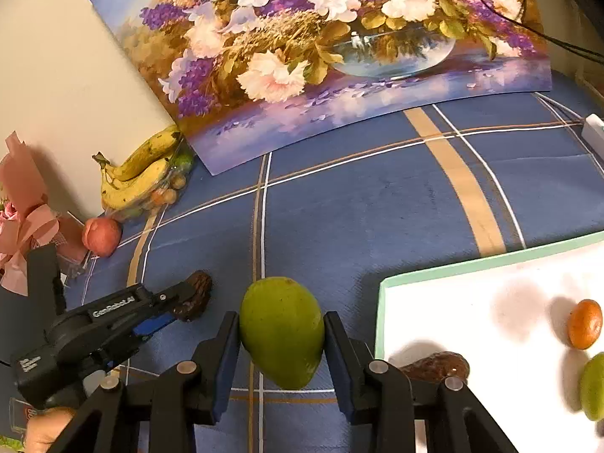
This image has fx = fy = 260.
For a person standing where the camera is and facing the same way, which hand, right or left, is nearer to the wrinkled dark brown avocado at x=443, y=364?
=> Right
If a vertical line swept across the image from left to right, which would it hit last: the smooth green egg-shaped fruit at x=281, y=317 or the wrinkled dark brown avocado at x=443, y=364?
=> The wrinkled dark brown avocado
